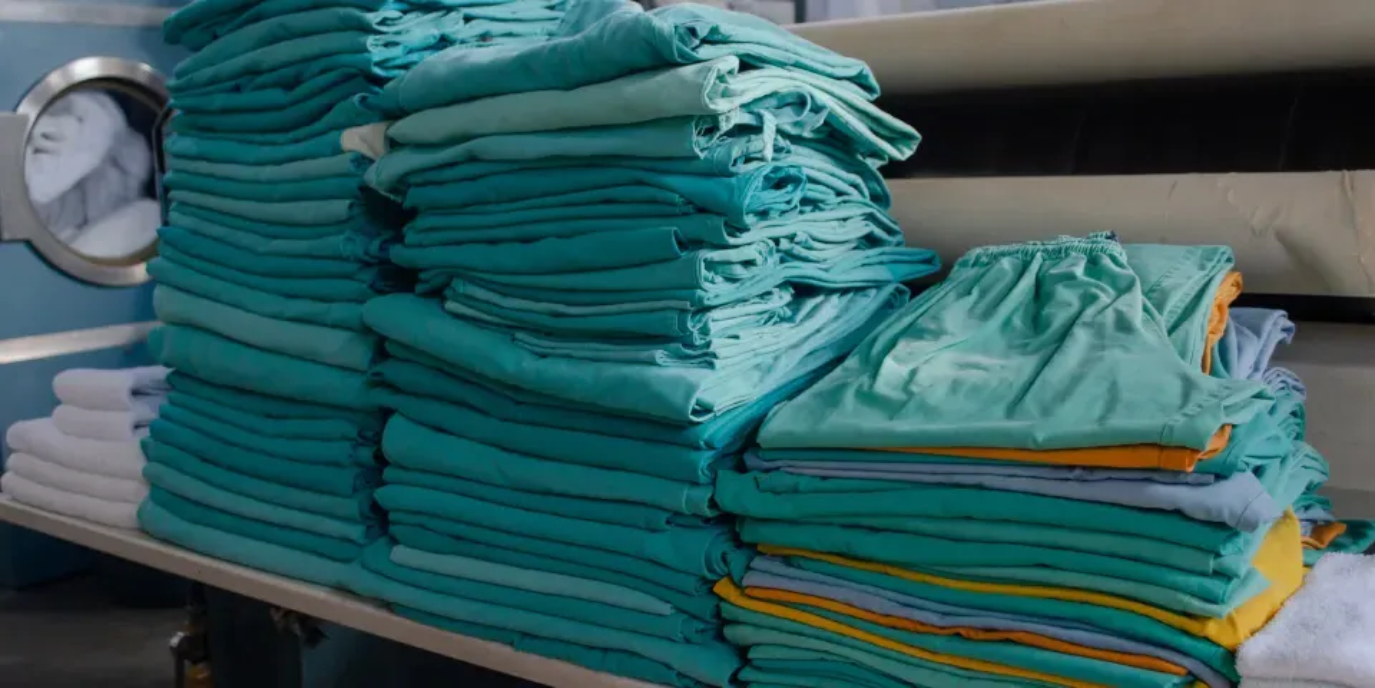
distance camera to the white folded towel @ (109, 387) (m):
2.05
point (1056, 12) camera distance (m):
1.71
point (1050, 476) depth from viewpoint (m):
1.32
Euclidean distance point (1050, 476) to the white folded towel @ (109, 387) (m):
1.23
point (1074, 440) depth (m):
1.30
distance camera to point (712, 338) (m):
1.48
point (1056, 12)–point (1074, 440) distance (m):
0.59
